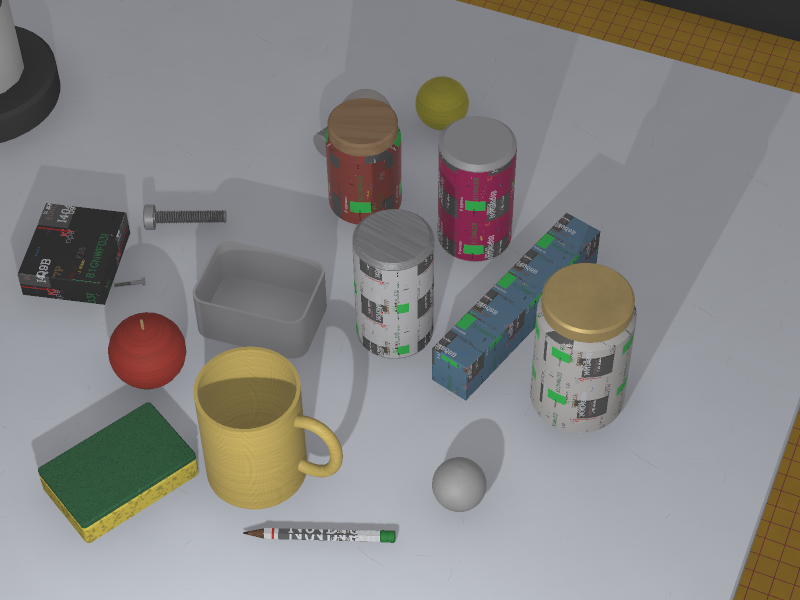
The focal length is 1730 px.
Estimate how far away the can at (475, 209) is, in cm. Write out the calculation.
Real span ≈ 13.2 cm
Endpoints: (473, 261), (479, 116)
Span in the image = √((479 − 473)² + (261 − 116)²) = 145 px
Depth = focal length × real span / span in the image = 1730 × 13.2 / 145 = 157.5 cm
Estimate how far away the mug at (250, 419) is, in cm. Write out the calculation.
Real span ≈ 13.0 cm
Endpoints: (215, 356), (292, 495)
Span in the image = √((292 − 215)² + (495 − 356)²) = 159 px
Depth = focal length × real span / span in the image = 1730 × 13.0 / 159 = 141.4 cm
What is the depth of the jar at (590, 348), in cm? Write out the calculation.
Real span ≈ 7.5 cm
Endpoints: (534, 342), (630, 353)
Span in the image = √((630 − 534)² + (353 − 342)²) = 97 px
Depth = focal length × real span / span in the image = 1730 × 7.5 / 97 = 133.8 cm
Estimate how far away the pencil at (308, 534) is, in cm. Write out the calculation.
Real span ≈ 11.8 cm
Endpoints: (243, 533), (395, 536)
Span in the image = √((395 − 243)² + (536 − 533)²) = 152 px
Depth = focal length × real span / span in the image = 1730 × 11.8 / 152 = 134.3 cm
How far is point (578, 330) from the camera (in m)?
1.312
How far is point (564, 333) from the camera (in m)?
1.321
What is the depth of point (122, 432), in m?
1.382
